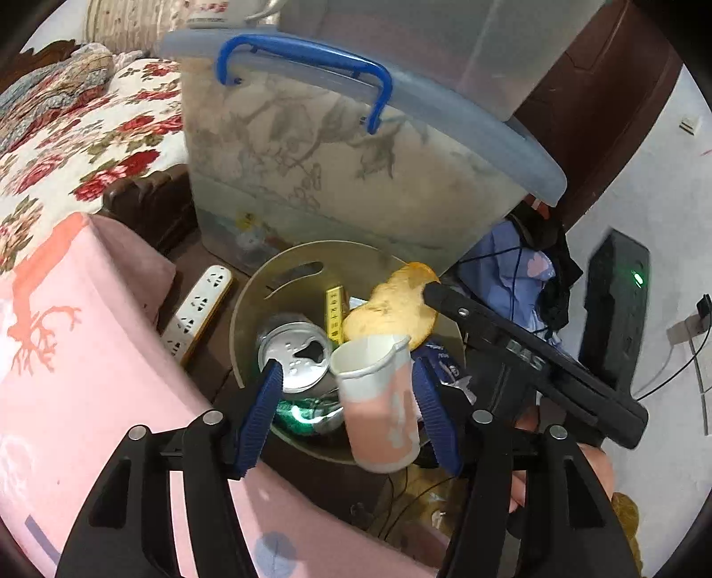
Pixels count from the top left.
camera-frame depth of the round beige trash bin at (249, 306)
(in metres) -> About 0.215 m.
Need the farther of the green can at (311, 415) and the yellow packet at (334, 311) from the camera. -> The yellow packet.
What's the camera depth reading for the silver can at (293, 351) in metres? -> About 0.192 m.
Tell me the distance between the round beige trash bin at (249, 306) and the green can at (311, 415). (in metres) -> About 0.101 m.
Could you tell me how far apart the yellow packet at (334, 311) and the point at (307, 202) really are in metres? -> About 0.124 m.
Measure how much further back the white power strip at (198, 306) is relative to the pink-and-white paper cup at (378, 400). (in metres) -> About 0.235 m.
